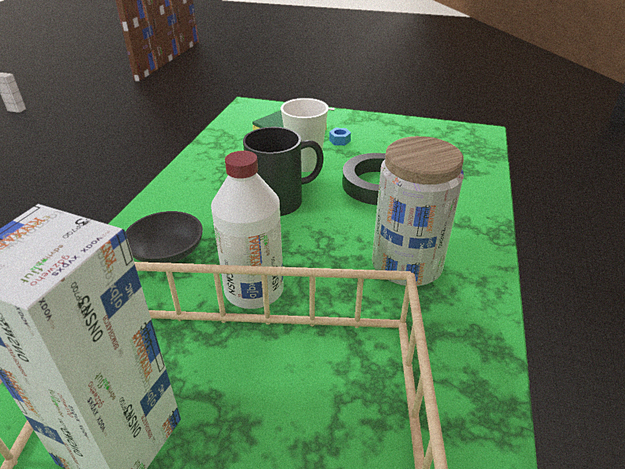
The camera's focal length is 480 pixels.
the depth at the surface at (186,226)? Approximately 62.1 centimetres.
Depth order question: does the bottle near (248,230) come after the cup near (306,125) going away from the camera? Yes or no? No.
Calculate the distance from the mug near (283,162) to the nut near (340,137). Approximately 23.0 centimetres.
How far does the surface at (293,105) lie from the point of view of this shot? Approximately 74.3 centimetres.
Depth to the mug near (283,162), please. Approximately 61.5 centimetres.
